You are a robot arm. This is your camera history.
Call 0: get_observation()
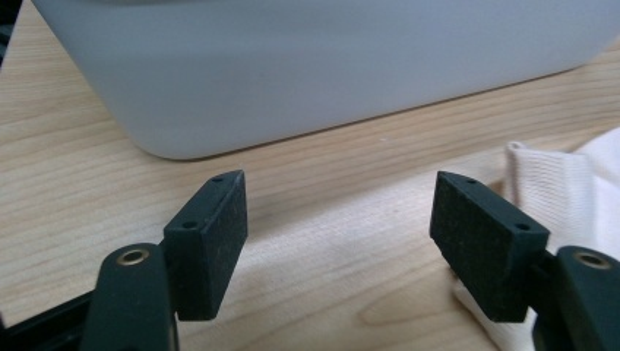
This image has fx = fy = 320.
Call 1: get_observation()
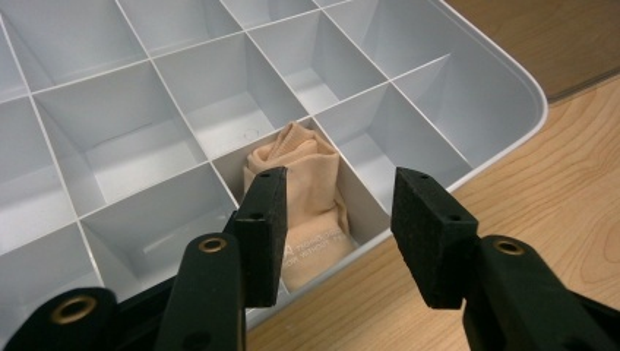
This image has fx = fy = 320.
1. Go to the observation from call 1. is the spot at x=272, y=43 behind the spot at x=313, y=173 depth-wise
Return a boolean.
true
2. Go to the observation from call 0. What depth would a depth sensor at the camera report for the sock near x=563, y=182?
The camera is 118 mm from the sock near x=563, y=182.
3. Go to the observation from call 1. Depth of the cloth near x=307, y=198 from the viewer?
Maybe 178 mm.
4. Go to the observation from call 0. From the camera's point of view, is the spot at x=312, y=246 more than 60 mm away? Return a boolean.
true
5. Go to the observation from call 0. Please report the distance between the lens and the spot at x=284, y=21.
Approximately 104 mm.
